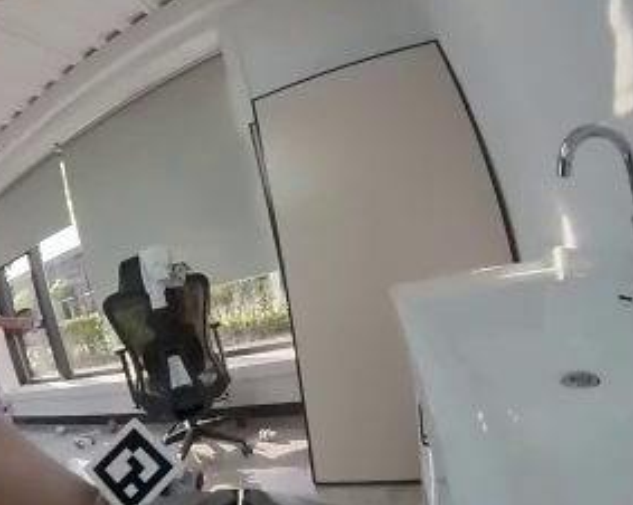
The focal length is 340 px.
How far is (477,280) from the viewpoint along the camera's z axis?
925mm

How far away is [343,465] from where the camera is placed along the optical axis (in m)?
1.25

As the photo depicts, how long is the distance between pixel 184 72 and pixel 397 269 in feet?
7.11

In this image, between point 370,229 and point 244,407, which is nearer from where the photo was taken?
point 370,229

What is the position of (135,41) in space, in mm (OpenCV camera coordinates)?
(-1213, -1602, 2112)

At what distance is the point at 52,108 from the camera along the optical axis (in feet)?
7.41

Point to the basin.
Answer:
(613, 387)

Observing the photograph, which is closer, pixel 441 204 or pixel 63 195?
pixel 441 204

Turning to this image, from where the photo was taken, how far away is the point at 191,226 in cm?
234.4

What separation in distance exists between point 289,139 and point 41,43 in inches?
80.41

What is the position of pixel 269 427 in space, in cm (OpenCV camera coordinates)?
(-26.5, 108.4, 189.1)

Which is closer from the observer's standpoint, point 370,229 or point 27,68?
point 370,229

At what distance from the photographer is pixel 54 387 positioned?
2.48 metres

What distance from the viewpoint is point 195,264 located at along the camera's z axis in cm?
233.7

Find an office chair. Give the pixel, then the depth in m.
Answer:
[175,340], 1.514 m

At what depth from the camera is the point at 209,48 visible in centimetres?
226.5

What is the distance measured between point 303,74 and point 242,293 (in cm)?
148.6

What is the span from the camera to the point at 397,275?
1.36 meters

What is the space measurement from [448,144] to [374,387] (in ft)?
3.39
